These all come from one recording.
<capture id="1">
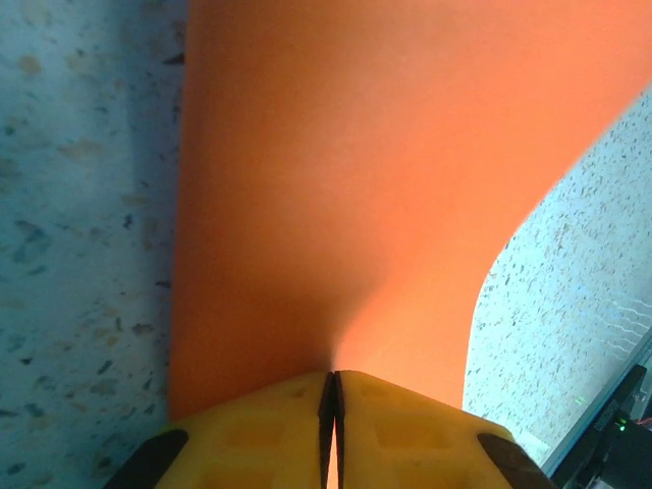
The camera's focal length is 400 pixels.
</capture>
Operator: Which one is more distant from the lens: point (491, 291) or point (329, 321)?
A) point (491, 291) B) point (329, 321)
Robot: A
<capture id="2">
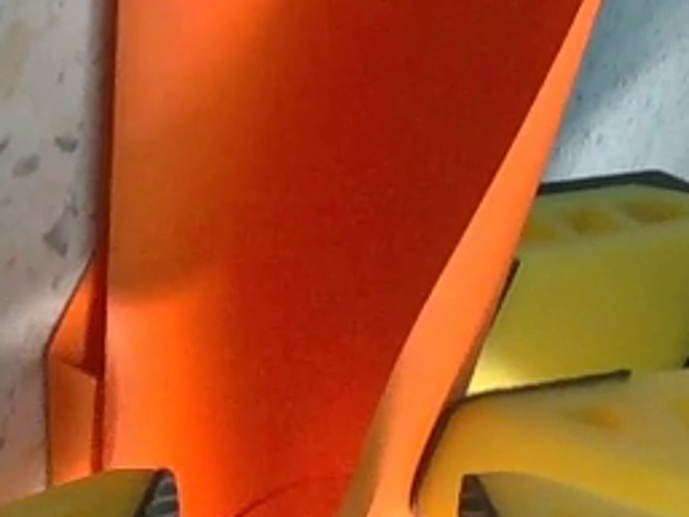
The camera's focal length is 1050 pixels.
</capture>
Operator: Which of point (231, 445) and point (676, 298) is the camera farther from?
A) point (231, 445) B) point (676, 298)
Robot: B
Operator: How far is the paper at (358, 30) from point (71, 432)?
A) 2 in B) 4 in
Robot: A
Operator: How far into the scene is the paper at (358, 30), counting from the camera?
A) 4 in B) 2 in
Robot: A
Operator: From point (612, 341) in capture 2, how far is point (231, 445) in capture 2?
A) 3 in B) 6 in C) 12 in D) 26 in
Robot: A
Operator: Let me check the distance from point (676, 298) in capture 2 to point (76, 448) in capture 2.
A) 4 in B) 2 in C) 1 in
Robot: A
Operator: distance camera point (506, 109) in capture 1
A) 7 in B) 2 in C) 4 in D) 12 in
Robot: C
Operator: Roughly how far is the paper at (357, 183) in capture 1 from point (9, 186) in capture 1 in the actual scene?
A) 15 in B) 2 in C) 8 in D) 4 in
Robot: B
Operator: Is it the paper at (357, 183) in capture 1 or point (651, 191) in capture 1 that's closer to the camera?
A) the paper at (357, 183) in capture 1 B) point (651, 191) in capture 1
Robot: A
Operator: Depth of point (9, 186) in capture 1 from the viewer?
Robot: 2 in
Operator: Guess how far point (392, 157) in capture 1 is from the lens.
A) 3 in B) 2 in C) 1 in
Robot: A
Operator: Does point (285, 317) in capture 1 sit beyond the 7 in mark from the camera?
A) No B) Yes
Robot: A
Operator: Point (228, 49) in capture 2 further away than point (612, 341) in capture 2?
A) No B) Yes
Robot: A
